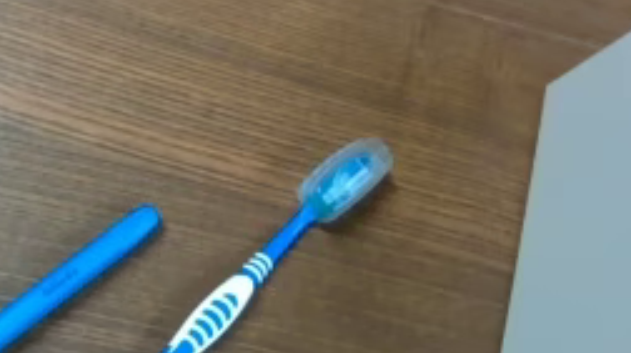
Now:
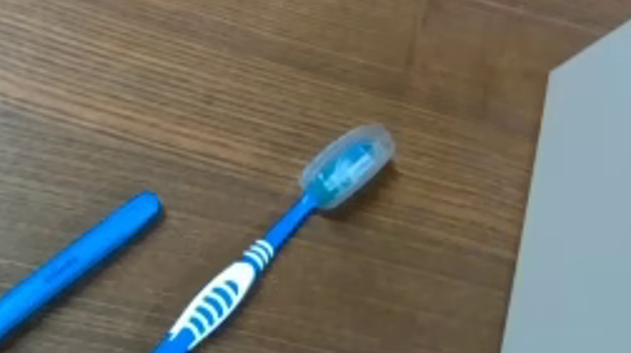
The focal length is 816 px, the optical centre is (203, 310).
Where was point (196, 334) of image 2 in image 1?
[195, 346]
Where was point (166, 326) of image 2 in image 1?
[165, 339]
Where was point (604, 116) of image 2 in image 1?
[600, 130]
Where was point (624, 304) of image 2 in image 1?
[621, 317]
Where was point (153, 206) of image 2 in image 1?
[153, 219]
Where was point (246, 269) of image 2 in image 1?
[245, 281]
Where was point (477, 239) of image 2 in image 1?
[474, 251]
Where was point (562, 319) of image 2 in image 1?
[559, 331]
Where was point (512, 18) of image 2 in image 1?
[508, 32]
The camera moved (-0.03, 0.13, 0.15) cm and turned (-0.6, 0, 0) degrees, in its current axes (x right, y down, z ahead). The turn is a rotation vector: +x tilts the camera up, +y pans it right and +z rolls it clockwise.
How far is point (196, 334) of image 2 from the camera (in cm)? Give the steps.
In image 1: (195, 346)
Lens distortion: small
With the camera's turn undone = (195, 346) rotated by (0.6, 0, 0) degrees = (195, 337)
Parallax in y = 337 − 334 = 3 px, too small to triangulate
Depth by eye ≈ 29.4 cm
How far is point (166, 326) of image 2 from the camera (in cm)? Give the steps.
In image 1: (165, 339)
Lens distortion: small
With the camera's turn undone = (165, 339) rotated by (0.6, 0, 0) degrees = (165, 330)
Parallax in y = 330 − 326 = 4 px, too small to triangulate
Depth by eye ≈ 30.4 cm
